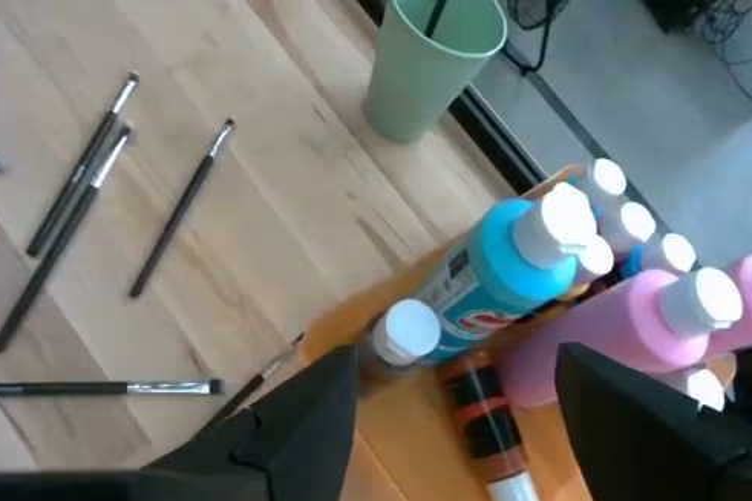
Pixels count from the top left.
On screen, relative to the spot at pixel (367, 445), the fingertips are higher.
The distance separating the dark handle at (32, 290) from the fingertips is 26.4 centimeters.
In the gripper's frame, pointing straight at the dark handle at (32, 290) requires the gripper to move down.
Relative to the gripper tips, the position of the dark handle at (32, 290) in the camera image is higher.
